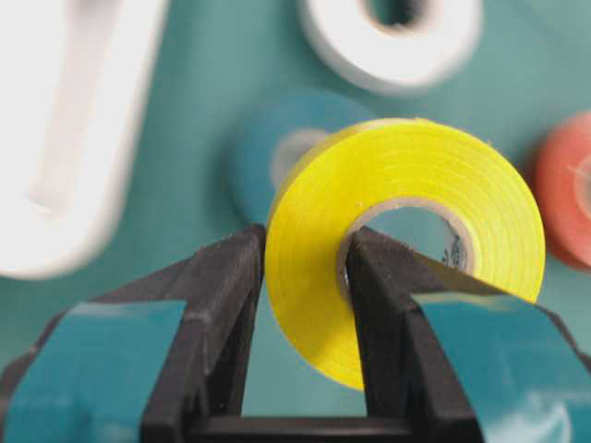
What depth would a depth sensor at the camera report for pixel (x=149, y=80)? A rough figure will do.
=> The depth is 253 millimeters.
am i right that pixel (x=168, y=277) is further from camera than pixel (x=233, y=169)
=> No.
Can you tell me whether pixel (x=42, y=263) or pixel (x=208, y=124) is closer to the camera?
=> It's pixel (x=42, y=263).
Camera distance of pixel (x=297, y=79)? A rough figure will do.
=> Close to 267 millimeters.
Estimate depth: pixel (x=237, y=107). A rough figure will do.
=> Close to 260 millimeters.
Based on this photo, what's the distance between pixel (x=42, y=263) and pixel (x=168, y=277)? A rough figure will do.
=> I'd say 134 millimeters.
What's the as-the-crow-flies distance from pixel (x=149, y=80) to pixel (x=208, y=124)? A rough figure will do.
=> I get 31 millimeters.
